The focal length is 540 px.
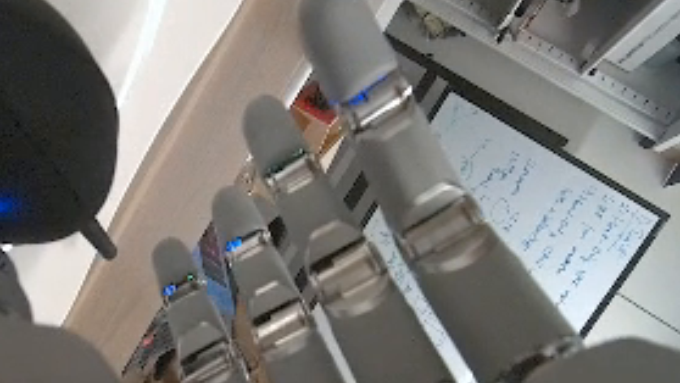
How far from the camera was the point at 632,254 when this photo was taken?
200.0cm

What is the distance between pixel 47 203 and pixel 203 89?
21.4cm

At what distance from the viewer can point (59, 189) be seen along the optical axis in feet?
0.364

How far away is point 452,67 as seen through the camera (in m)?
2.174

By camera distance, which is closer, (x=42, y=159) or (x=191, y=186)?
(x=42, y=159)

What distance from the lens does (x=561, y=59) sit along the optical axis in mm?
2132

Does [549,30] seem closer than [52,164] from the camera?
No

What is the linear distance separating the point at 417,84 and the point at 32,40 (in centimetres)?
203.1

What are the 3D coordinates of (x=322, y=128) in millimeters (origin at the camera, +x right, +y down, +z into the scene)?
(-41, -102, 1050)

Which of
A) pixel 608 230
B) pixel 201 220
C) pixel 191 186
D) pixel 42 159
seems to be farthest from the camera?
pixel 608 230

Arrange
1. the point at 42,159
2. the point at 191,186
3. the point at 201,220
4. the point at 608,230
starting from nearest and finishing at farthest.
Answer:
the point at 42,159
the point at 191,186
the point at 201,220
the point at 608,230

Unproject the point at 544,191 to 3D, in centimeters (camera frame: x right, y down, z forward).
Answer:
(63.9, 2.1, 201.6)

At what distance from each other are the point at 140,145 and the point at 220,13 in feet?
0.201

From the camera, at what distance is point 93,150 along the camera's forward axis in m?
0.117

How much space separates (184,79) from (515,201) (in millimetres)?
1879

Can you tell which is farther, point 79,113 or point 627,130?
point 627,130

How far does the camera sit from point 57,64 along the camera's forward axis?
0.108 metres

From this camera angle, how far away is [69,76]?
0.110 meters

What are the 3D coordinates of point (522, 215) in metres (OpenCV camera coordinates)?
(0.576, 0.093, 2.004)

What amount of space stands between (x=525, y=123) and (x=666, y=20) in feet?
1.329

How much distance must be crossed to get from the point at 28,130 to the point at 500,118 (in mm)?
2031

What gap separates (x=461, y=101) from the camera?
2051 mm

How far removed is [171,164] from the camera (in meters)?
0.325
